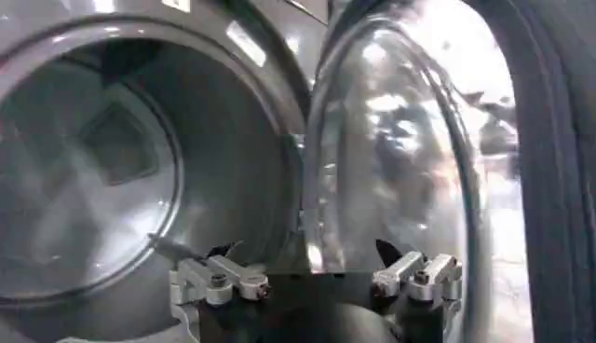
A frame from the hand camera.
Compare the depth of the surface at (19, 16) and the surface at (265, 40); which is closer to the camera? The surface at (19, 16)
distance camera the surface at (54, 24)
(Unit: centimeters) About 29.0 cm
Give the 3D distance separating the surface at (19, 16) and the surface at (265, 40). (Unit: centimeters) About 27.4 cm
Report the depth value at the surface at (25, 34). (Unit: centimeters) About 27.7 cm
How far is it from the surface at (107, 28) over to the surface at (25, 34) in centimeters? About 7.0 cm
